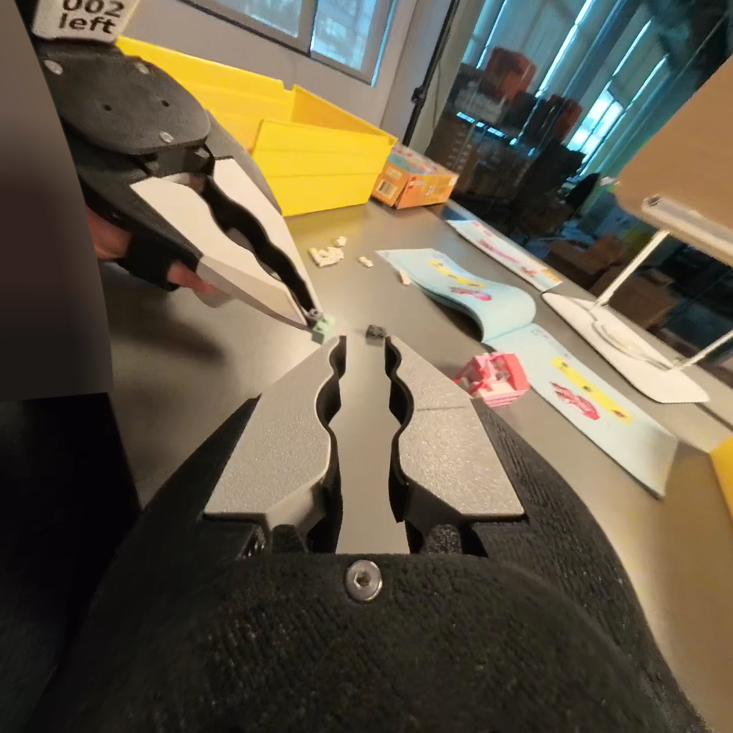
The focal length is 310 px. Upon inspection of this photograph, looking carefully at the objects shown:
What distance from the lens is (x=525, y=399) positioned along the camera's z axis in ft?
0.948

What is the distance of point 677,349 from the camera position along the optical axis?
2.837 metres

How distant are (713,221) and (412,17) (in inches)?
149.10

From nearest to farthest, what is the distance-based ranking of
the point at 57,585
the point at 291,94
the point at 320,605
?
1. the point at 320,605
2. the point at 57,585
3. the point at 291,94

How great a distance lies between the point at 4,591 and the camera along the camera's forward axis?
11.7 cm

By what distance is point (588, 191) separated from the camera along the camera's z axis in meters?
4.494

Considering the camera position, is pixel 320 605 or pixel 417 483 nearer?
pixel 320 605

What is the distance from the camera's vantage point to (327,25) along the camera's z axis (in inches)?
99.20

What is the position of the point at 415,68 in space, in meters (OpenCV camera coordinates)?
(0.453, -2.772, 2.865)

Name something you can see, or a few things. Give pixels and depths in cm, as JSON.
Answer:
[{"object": "pink-and-red brick model", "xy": [494, 378], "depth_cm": 25.0}, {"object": "small dark brick", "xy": [376, 331], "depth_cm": 27.2}, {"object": "dark table", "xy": [238, 376], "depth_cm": 20.1}, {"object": "orange box", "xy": [412, 182], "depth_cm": 54.5}, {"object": "yellow bin", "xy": [317, 166], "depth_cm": 37.3}, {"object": "open light-blue booklet", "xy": [496, 297], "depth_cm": 37.0}]

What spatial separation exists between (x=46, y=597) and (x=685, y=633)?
0.324 meters

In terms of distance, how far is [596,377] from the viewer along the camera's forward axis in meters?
0.365

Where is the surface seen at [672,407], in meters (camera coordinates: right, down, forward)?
(0.377, 0.050, 0.378)

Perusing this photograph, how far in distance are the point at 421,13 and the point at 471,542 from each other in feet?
13.473

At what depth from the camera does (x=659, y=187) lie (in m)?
0.405

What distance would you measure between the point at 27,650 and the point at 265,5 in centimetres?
349.2

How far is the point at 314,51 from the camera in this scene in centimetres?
253.5

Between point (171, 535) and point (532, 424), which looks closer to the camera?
point (171, 535)
